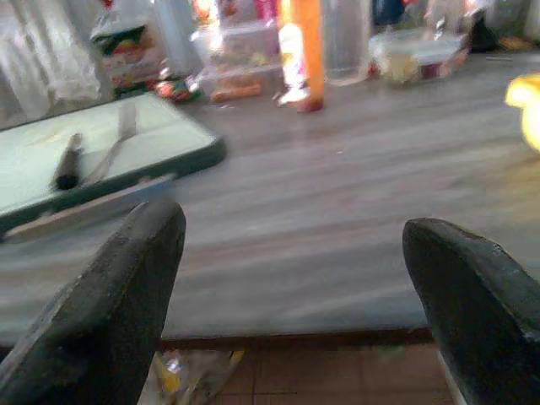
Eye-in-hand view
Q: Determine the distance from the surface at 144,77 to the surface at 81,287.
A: About 73.1cm
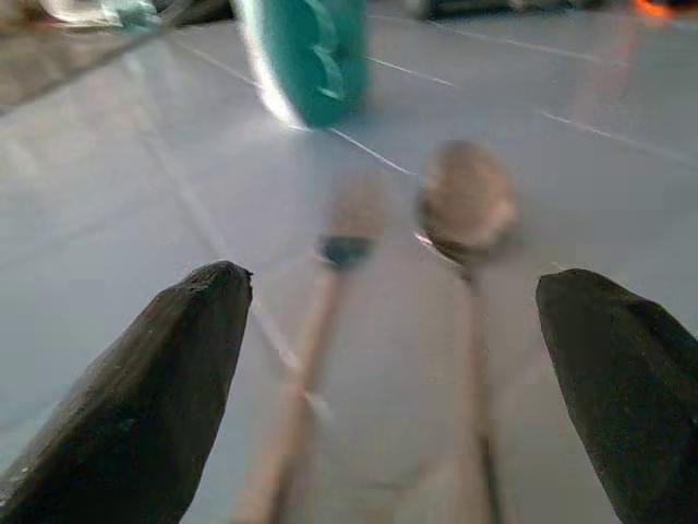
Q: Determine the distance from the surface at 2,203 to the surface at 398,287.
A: About 27.7cm
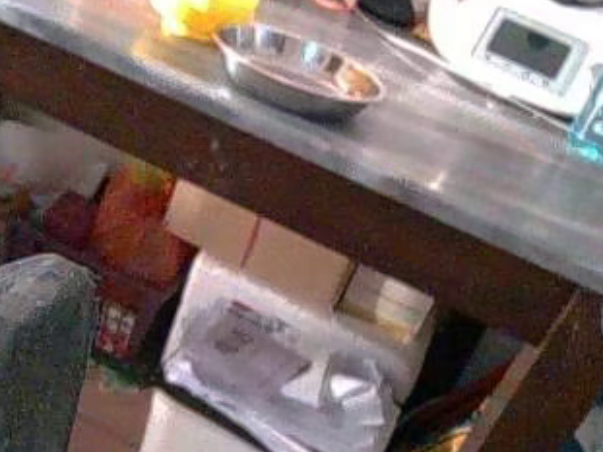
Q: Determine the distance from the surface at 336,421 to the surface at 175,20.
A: About 58.5cm
